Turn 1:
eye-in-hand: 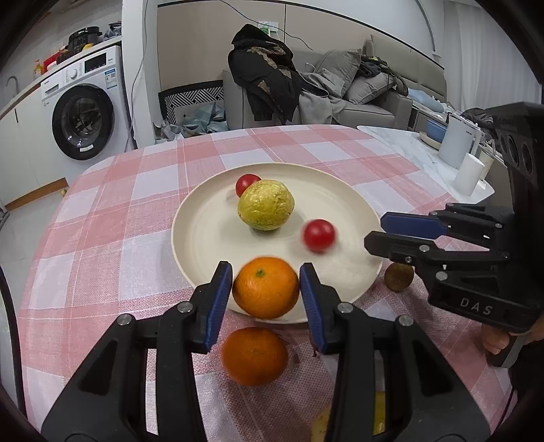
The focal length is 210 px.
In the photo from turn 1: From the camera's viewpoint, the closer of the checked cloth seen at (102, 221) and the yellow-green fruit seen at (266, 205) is the yellow-green fruit.
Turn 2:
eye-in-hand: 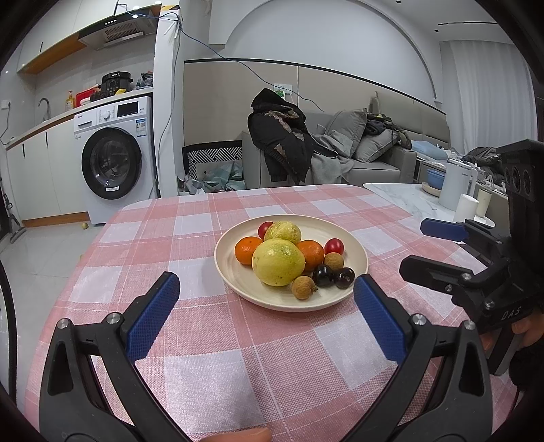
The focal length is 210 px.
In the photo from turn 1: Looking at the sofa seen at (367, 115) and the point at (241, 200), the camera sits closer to the point at (241, 200).
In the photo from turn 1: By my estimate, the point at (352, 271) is 0.168 m from the camera.
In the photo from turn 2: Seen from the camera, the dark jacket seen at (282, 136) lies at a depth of 1.064 m.
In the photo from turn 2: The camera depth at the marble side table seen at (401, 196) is 0.845 m.
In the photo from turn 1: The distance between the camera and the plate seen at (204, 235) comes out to 0.193 m.
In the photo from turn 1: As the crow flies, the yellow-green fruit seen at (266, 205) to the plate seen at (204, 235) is 0.068 m.
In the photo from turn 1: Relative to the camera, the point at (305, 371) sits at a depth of 0.109 m.
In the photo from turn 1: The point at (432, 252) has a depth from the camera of 0.093 m.
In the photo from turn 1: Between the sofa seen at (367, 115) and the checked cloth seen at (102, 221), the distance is 1.521 m.
